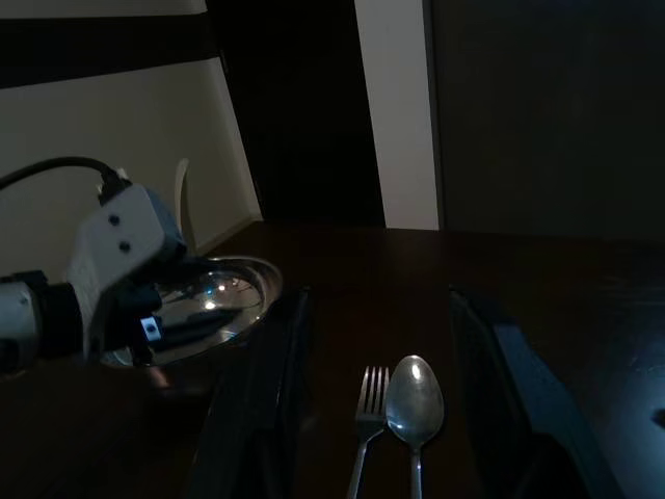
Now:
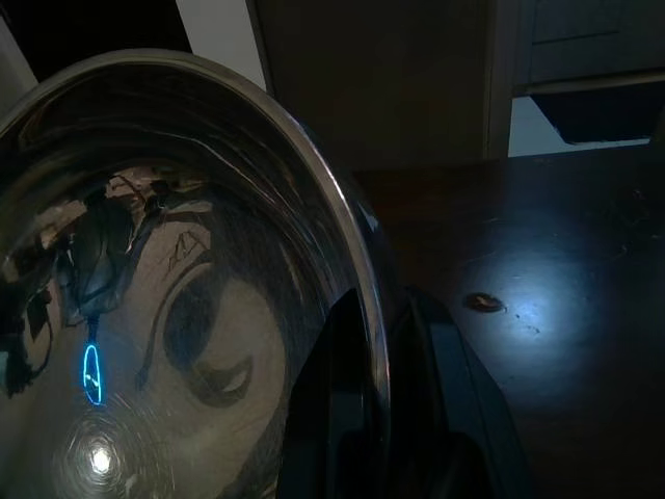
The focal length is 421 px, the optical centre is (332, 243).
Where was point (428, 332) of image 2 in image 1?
on the gripper
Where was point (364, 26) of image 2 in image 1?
[545, 83]
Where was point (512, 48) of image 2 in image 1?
out of view
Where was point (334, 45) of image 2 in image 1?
[509, 101]
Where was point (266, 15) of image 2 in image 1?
[443, 72]
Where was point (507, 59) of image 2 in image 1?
out of view
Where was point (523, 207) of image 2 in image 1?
out of view
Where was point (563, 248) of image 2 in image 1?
out of view
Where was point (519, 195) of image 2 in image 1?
out of view
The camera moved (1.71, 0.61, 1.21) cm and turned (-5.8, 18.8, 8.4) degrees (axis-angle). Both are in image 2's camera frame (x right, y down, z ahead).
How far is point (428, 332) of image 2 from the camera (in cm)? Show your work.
Match in image 1: it moves with the camera, so can't triangulate
Depth ≈ 7.6 cm
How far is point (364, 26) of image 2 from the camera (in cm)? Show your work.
Match in image 1: (545, 83)
Lens distortion: small
With the camera's turn undone = (545, 83) rotated by (5.8, -18.8, -8.4) degrees = (371, 31)
Shift in x = 371 - 364 = 7 px, too small to triangulate
Depth ≈ 83.8 cm
